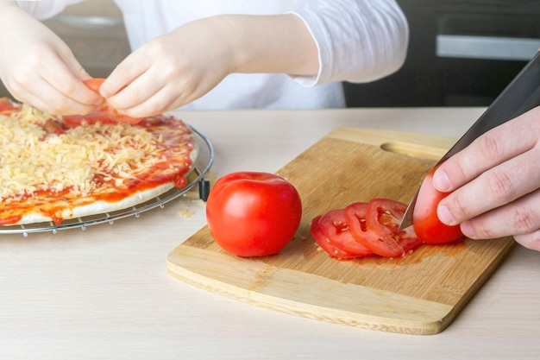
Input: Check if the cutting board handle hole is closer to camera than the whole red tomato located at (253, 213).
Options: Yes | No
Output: No
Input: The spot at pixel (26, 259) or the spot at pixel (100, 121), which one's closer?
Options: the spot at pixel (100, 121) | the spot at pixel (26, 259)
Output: the spot at pixel (26, 259)
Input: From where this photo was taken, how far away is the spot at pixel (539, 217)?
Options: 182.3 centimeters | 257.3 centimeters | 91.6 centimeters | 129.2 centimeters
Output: 91.6 centimeters
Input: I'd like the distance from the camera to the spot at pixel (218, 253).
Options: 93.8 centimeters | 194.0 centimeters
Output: 93.8 centimeters
